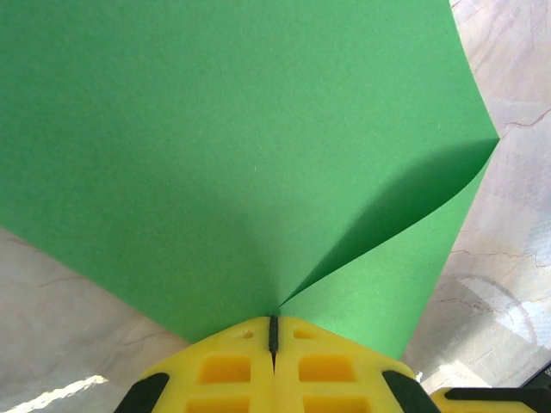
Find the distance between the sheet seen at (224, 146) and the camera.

67 millimetres

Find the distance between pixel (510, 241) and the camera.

156 millimetres

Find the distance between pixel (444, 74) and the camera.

90 millimetres

